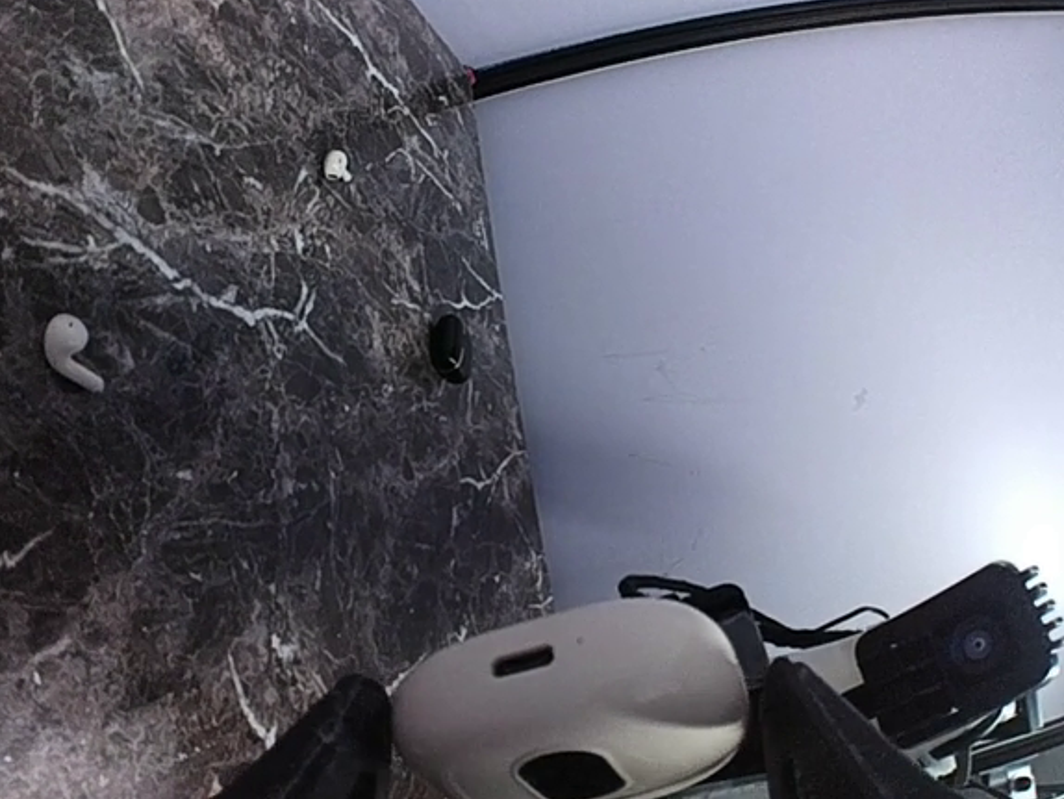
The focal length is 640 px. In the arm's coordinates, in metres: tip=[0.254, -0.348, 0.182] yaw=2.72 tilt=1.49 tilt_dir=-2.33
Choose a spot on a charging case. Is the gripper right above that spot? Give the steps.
Charging case: pixel (605, 703)
Going straight down, the gripper lands at: (578, 704)
Offset right in the image ≈ -0.006 m, after correcting for the viewing angle (in raw pixels, the point is right of the landing spot)
Offset up in the image ≈ -0.002 m
Image right, in the arm's axes = (cos(yaw), sin(yaw)) = (cos(2.72), sin(2.72)) = (-0.912, 0.409)
Image up, in the arm's axes = (-sin(yaw), cos(yaw)) = (-0.409, -0.912)
Move = offset right · image right + offset up · image up = -0.006 · (-0.912, 0.409) + (-0.002) · (-0.409, -0.912) = (0.006, -0.001) m
New position = tip + move = (0.254, -0.348) + (0.006, -0.001) = (0.260, -0.349) m
Length of the move = √(0.006² + (-0.001)²) = 0.006 m
Lined up (within 0.02 m)? 0.006 < 0.02, so yes
